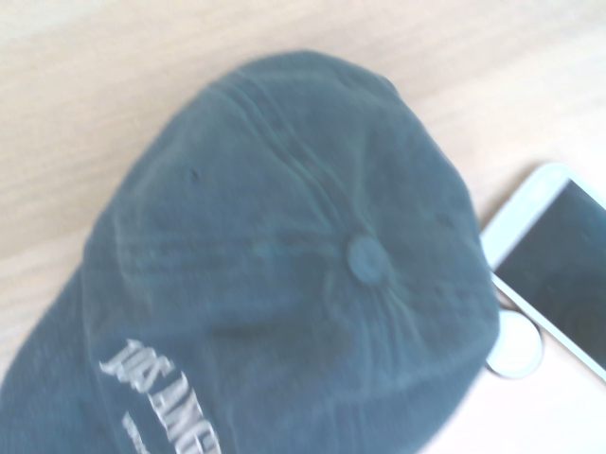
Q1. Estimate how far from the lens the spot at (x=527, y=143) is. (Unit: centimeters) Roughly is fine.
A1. 31

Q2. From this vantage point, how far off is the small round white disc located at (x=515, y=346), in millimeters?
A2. 293

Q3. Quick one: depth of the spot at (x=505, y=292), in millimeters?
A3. 293

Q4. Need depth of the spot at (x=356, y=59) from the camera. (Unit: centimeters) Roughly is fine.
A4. 31

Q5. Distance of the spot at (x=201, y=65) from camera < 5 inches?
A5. no

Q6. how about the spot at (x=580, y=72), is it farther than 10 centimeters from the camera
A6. yes

